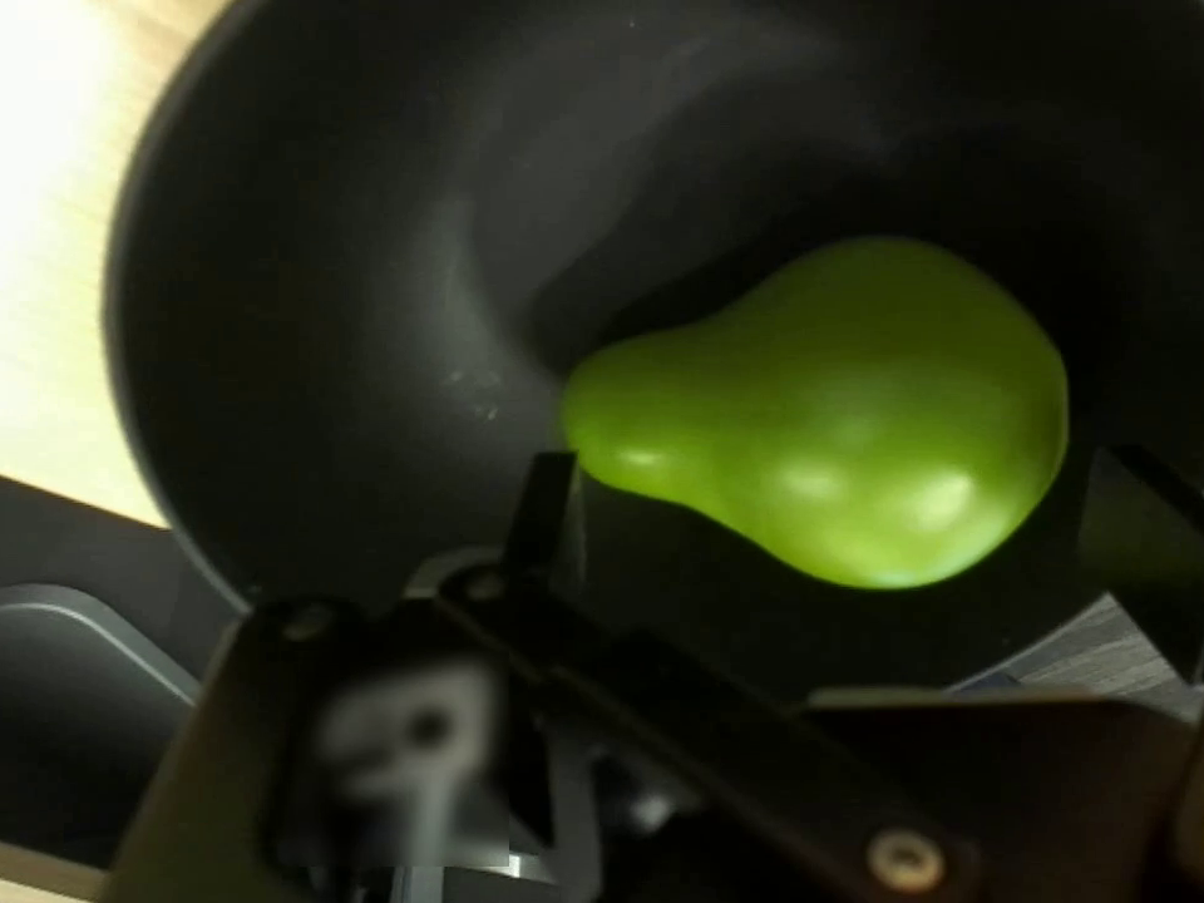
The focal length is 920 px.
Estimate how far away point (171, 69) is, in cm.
15.7
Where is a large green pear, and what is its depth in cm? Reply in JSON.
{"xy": [842, 415], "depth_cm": 15.3}
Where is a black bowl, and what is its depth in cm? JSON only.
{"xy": [457, 190], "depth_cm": 16.9}
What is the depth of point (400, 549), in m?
0.187
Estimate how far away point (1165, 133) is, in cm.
13.6
